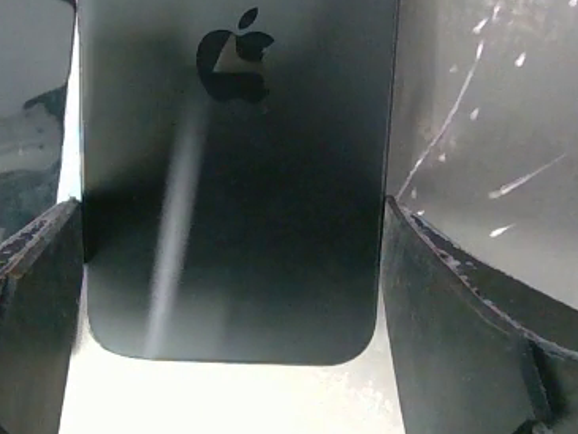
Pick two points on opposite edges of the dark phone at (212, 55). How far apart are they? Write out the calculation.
Physical size ≈ 6.9 cm
Endpoints: (83, 55), (393, 55)
Size in pixels = 393 - 83 = 310 px
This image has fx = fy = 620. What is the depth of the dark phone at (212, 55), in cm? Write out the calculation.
Distance from the camera = focal length * physical size / size in pixels = 620 * 6.9 / 310 = 13.8 cm
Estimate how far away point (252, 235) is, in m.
0.146
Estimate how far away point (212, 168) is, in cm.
14.3
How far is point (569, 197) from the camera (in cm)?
13.5
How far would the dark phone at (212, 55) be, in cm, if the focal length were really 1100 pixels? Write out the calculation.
Distance from the camera = focal length * physical size / size in pixels = 1100 * 6.9 / 310 = 24.5 cm
